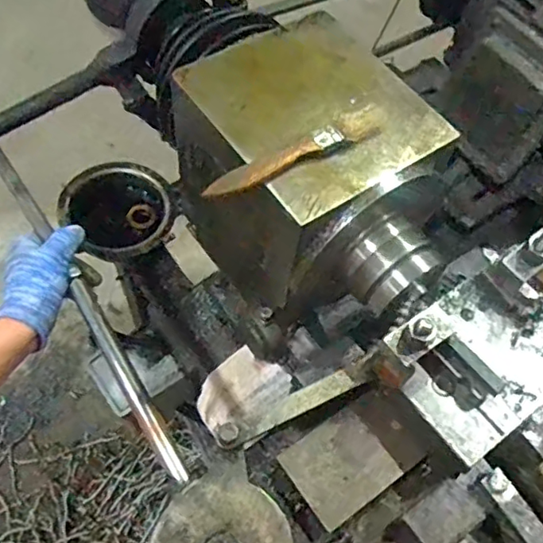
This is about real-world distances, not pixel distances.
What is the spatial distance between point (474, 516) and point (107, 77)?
519 mm

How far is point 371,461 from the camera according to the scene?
438mm

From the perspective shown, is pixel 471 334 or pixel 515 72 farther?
pixel 515 72

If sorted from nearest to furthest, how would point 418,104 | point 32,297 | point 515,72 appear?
point 418,104
point 32,297
point 515,72

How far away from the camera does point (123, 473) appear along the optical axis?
120.9 cm

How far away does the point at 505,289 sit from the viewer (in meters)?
0.477

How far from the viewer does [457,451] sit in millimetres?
411

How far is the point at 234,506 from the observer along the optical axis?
1.342ft

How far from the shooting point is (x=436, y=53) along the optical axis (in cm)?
73.7

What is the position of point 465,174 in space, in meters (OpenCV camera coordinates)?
(0.232, -0.116, 0.681)

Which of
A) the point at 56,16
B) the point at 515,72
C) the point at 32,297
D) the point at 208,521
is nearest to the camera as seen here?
the point at 208,521

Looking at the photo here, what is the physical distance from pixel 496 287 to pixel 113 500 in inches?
39.29

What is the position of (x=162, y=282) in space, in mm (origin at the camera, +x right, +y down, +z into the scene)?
(-136, 14, 702)

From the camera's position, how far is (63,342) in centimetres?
143.7

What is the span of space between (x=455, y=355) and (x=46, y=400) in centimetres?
113.5

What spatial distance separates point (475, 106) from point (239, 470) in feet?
1.506

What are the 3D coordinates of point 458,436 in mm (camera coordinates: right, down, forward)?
(139, 123, 417)

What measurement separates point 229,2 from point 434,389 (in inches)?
17.79

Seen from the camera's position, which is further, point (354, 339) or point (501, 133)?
point (501, 133)

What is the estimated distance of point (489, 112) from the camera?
0.606 metres

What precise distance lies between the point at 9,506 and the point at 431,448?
3.498ft

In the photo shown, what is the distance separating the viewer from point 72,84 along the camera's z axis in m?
0.541

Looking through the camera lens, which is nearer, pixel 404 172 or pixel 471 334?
pixel 404 172
